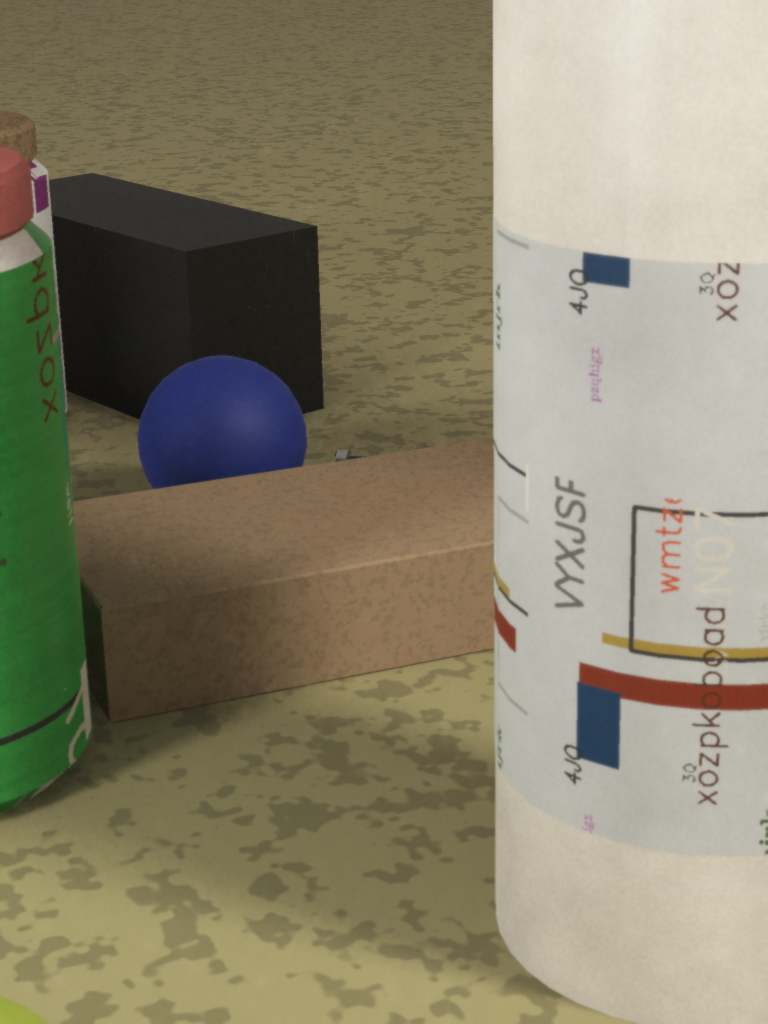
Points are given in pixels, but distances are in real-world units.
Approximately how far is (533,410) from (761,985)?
122 mm

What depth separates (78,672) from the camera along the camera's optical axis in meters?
0.484

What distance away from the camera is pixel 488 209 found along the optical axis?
3.745 feet

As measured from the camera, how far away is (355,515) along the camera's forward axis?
56.7 cm

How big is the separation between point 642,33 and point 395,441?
421 millimetres

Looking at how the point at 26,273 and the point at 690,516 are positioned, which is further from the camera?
the point at 26,273

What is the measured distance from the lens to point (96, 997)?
40.0cm

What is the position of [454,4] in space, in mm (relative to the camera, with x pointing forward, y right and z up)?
(2242, 82, 587)

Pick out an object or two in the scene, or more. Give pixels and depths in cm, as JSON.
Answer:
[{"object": "ball", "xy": [219, 424], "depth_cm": 62.4}]

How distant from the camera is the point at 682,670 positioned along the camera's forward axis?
0.358m

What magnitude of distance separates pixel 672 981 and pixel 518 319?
134 mm

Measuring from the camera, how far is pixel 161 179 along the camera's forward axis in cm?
125.5

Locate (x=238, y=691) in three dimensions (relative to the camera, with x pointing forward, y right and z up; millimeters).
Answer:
(529, -40, -49)

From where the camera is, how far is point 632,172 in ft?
1.083

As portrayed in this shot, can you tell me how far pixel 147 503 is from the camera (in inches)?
22.85

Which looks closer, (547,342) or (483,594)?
(547,342)

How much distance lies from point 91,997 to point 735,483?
17.1cm

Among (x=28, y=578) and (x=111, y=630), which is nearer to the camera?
(x=28, y=578)
